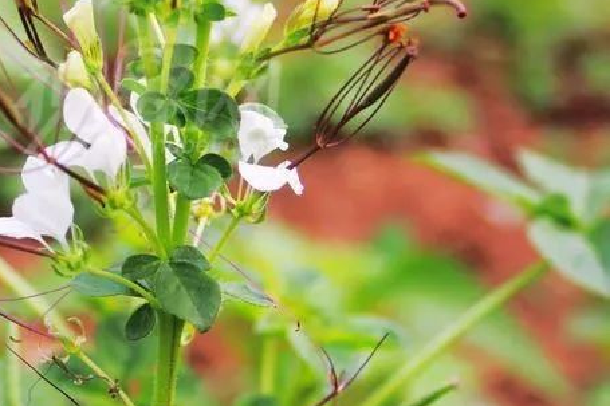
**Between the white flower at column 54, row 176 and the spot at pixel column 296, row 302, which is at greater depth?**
It would be the spot at pixel column 296, row 302.

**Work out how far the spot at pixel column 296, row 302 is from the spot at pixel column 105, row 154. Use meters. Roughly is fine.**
Estimated: 0.14 meters.

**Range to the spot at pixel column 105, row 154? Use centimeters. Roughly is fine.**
Close to 37 centimeters.

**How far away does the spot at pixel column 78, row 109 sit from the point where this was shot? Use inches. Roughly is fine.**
The spot at pixel column 78, row 109 sits about 15 inches away.

